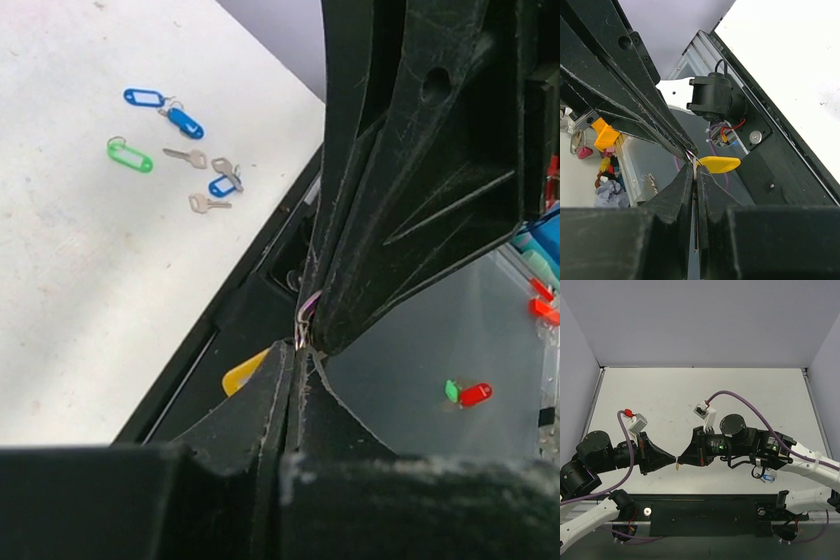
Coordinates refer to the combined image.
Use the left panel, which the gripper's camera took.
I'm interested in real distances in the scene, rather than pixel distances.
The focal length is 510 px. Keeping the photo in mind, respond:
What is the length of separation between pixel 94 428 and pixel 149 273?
0.523ft

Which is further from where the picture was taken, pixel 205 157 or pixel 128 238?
pixel 205 157

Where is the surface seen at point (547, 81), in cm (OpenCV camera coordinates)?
(7.2, -5.4, 13.2)

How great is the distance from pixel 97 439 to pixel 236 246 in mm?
256

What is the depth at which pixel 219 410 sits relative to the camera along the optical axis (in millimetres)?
95

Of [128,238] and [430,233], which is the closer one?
[430,233]

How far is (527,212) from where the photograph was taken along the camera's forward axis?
0.162m

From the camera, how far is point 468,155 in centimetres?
15.4

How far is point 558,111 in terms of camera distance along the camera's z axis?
143 mm

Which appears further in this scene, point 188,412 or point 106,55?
point 106,55

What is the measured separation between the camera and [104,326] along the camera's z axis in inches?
18.41

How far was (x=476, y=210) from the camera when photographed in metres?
0.165

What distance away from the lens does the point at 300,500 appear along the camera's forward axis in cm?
3.1

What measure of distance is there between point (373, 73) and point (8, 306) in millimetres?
394

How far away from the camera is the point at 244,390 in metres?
0.105

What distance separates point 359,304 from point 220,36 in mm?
684

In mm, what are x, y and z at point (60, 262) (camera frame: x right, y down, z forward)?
(-199, -15, 471)
